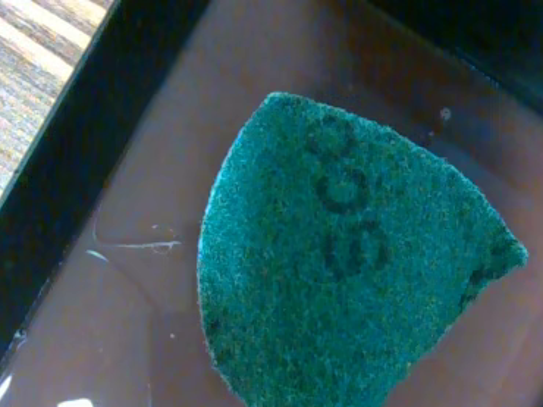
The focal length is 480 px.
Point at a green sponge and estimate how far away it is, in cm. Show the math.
Pixel: (358, 241)
Edge pixels: (208, 206), (413, 365)
Apparent size = √((413 - 208)² + (365 - 206)²) = 259 px
True size ≈ 4.3 cm
Depth = focal length · true size / apparent size = 480 · 4.3 / 259 = 8.0 cm
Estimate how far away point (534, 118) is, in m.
0.17
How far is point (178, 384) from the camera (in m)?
0.16
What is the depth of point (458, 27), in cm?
15.5
